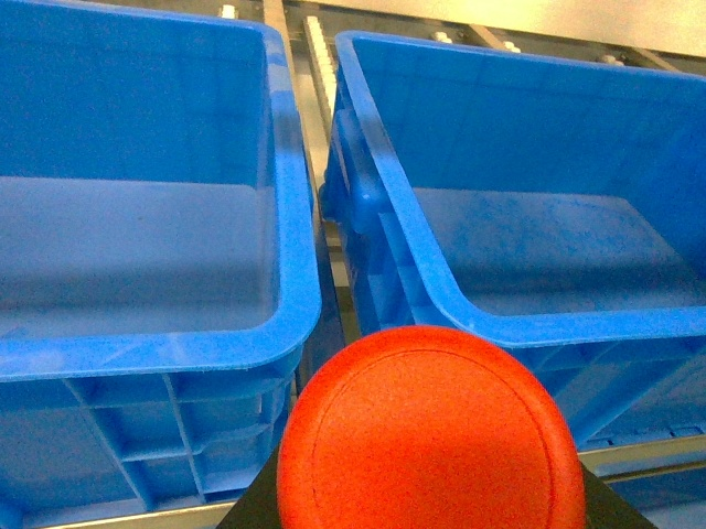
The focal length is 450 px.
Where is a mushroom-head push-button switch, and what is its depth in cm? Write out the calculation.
Position in the image: (429, 435)
Opposite edges: (286, 427), (567, 427)
Span in pixels = 567 - 286 = 281 px
True span ≈ 3.8 cm
Distance from the camera = focal length × true span / span in pixels = 450 × 3.8 / 281 = 6.1 cm
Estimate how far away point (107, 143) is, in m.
0.39
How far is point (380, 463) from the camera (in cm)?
6.5
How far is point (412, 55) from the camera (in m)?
0.39
